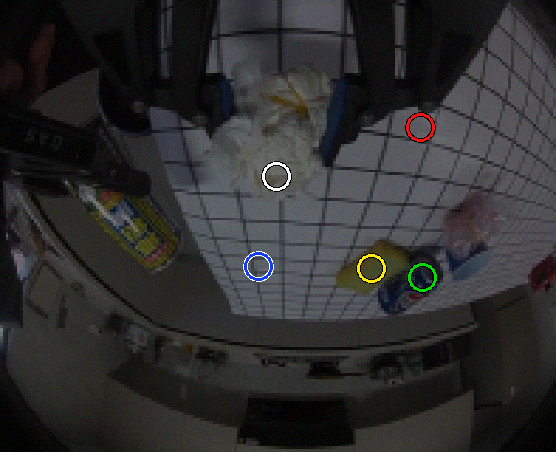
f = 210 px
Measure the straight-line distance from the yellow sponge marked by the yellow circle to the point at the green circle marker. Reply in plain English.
Around 7.6 centimetres, point to point.
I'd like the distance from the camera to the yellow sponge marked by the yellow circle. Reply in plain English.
Estimated at 26.6 centimetres.
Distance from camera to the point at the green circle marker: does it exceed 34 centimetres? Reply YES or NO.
NO
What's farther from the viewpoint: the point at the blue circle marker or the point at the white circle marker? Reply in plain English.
The point at the blue circle marker is the more distant one.
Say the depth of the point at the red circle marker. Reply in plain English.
14.8 centimetres from the camera.
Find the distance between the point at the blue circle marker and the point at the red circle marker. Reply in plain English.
28.0 centimetres
